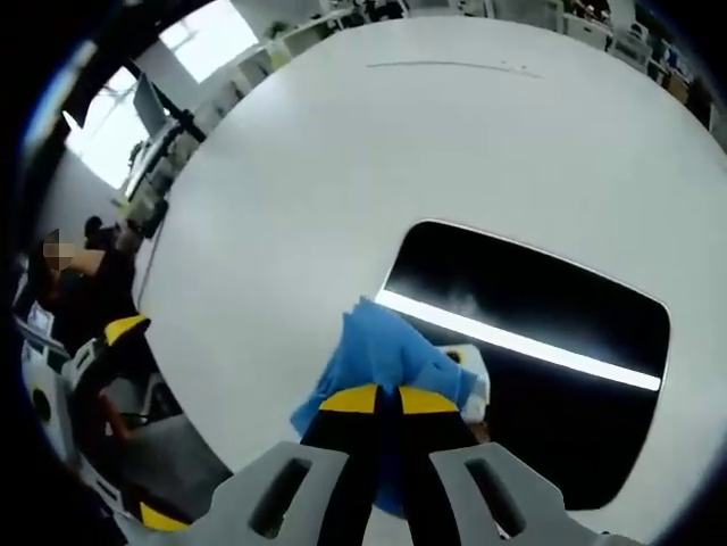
Estimate depth: the round white table at [329, 170]. Answer: 0.210 m
What's the distance from my viewpoint to the spot at pixel [540, 215]? Answer: 0.138 m
Which is further off, the crumpled blue cleaning cloth at [381, 358] or the spot at pixel [324, 456]? Answer: the crumpled blue cleaning cloth at [381, 358]
Please estimate how far the spot at pixel [325, 274] lies from the crumpled blue cleaning cloth at [381, 358]. Answer: 0.081 m
Out of the spot at pixel [235, 225] and the spot at pixel [325, 274], which one is the farther away? Answer: the spot at pixel [235, 225]
